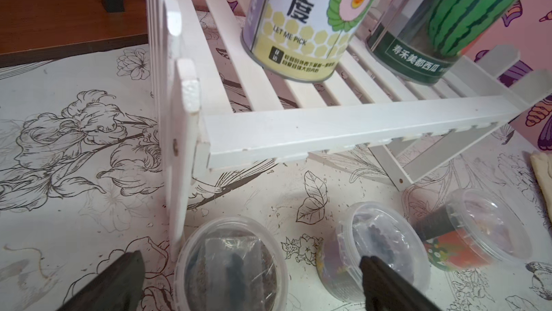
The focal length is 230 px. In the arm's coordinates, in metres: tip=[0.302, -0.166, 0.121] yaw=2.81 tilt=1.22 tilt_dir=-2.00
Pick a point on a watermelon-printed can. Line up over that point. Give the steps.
Watermelon-printed can: at (418, 42)
Going straight down, the gripper lands at: (228, 294)
Gap right in the image ≈ 0.122 m
Gap up in the image ≈ 0.144 m
Image right, in the arm's axes = (cos(yaw), sin(yaw)) = (cos(2.81), sin(2.81)) = (-0.946, 0.326)
Image up, in the arm's axes = (-sin(yaw), cos(yaw)) = (-0.326, -0.946)
Move = gap right · image right + gap up · image up = 0.122 · (-0.946, 0.326) + 0.144 · (-0.326, -0.946) = (-0.162, -0.096) m
Target = tip + move = (0.302, -0.166) + (-0.162, -0.096) = (0.140, -0.262) m
Length of the move = √((-0.162)² + (-0.096)²) = 0.188 m
Already lined up (within 0.02 m)? 0.188 ≥ 0.02, so no
